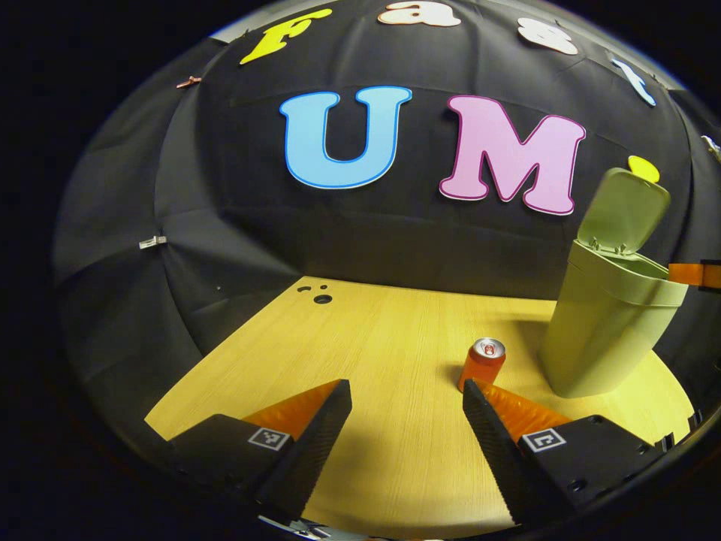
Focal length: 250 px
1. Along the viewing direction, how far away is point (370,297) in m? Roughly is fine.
0.68
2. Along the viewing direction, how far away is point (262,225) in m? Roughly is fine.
0.71
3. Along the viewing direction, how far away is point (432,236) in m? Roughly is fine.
0.59
